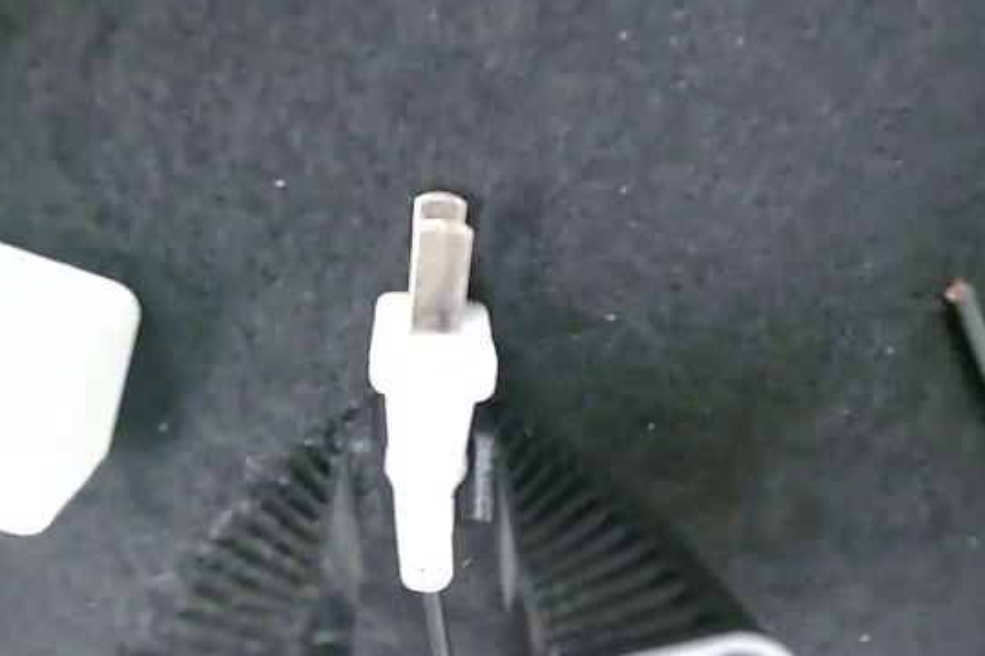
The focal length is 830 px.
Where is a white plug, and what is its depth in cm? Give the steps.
Pixel: (431, 352)
Edges: (386, 399), (494, 383)
Size in the image = √((494 − 386)² + (399 − 383)²) = 109 px
Actual size ≈ 1.4 cm
Depth = focal length × actual size ÷ size in the image = 830 × 1.4 ÷ 109 = 10.7 cm
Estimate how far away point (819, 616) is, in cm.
13.3
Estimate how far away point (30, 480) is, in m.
0.099
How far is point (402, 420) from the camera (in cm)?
10.9
